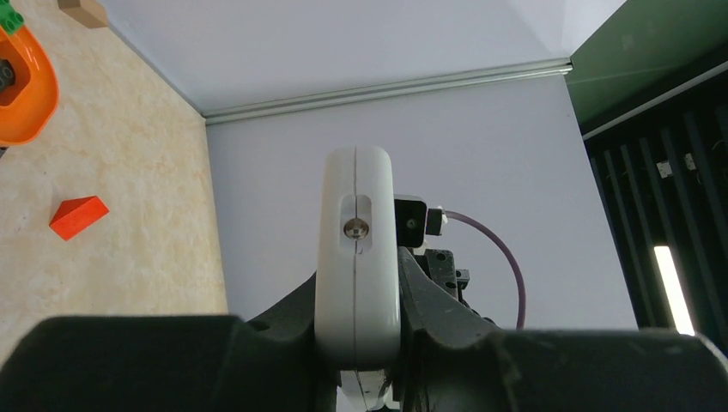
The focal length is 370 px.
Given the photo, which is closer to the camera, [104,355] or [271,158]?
[104,355]

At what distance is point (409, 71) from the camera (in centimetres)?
90.0

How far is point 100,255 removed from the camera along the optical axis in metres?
0.424

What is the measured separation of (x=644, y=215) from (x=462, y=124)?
1901mm

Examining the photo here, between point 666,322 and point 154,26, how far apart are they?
9.204 ft

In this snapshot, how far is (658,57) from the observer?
1621 mm

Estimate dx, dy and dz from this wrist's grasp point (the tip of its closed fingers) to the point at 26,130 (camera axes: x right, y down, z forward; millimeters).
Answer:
(-301, -86, 172)

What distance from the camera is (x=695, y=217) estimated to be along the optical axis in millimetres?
1875

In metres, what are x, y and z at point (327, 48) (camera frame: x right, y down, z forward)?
(-0.085, -0.314, 0.736)

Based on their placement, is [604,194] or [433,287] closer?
[433,287]

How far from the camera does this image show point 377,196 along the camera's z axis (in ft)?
0.285

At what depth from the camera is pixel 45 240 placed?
0.352 metres

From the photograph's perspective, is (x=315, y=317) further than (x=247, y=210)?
No

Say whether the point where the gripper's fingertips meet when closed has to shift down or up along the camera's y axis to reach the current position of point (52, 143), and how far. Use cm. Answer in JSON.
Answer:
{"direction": "up", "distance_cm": 8.4}

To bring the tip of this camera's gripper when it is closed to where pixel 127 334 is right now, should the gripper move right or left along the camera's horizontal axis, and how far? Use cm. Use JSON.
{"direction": "left", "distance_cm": 2.2}

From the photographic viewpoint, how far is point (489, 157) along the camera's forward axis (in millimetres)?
937

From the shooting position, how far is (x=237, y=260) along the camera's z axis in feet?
2.844

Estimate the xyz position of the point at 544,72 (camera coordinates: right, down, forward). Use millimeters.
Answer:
(460, -352, 971)

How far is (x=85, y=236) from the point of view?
15.99 inches

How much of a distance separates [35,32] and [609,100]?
237.8cm

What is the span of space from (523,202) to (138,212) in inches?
32.08

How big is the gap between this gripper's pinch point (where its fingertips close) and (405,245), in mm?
176

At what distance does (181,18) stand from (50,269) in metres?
0.415

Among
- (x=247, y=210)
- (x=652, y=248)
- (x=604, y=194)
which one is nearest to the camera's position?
(x=247, y=210)

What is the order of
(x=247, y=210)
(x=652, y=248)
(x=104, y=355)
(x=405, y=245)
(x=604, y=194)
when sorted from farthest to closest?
(x=604, y=194) → (x=652, y=248) → (x=247, y=210) → (x=405, y=245) → (x=104, y=355)

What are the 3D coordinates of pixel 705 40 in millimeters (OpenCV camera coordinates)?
(1400, -691, 1534)

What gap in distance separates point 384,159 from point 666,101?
2.327 metres
